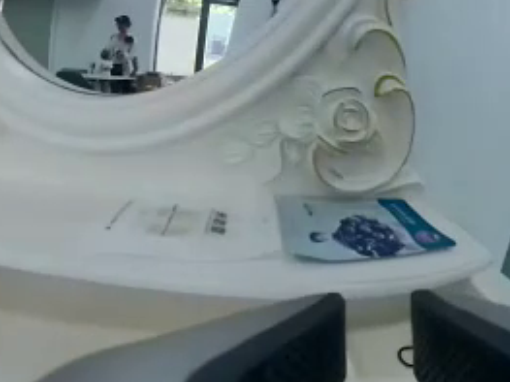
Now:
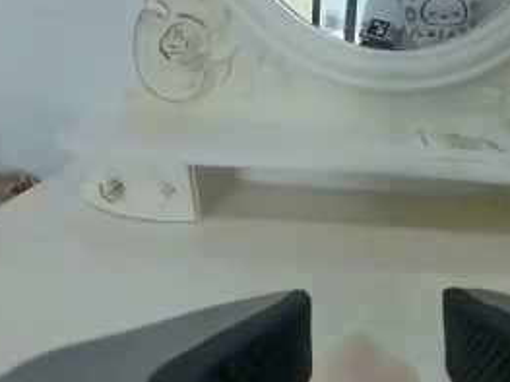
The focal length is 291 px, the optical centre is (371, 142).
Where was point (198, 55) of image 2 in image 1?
out of view
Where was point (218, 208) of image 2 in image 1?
out of view
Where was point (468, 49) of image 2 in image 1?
[187, 93]
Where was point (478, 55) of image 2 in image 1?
[200, 100]
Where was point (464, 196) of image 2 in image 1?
hidden
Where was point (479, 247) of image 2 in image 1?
hidden
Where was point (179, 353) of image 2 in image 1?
on the gripper
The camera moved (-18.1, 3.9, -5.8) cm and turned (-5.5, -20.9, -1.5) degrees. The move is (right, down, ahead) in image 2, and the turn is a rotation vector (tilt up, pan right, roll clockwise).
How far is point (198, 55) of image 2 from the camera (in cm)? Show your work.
Same point in image 1: out of view, so can't triangulate
Depth: about 32.4 cm
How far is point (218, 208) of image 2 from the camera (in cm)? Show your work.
Same point in image 1: out of view, so can't triangulate
Depth: about 31.4 cm
